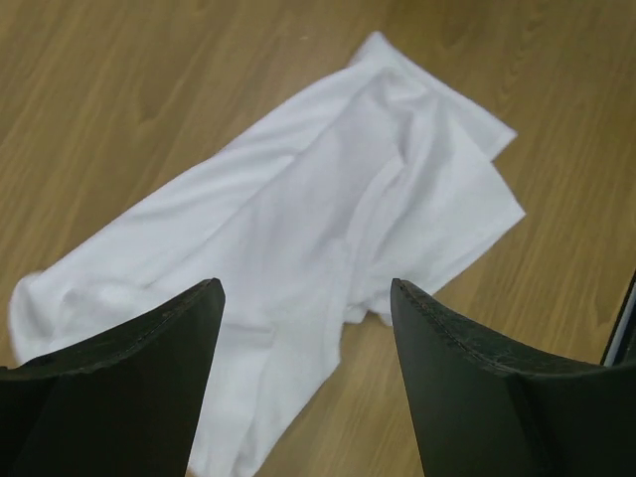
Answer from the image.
**I need to center on the white t-shirt at x=328, y=229. Shift left or right?**
right

**Determine the axial distance between the fingertips and the white t-shirt at x=328, y=229.**
around 121 millimeters

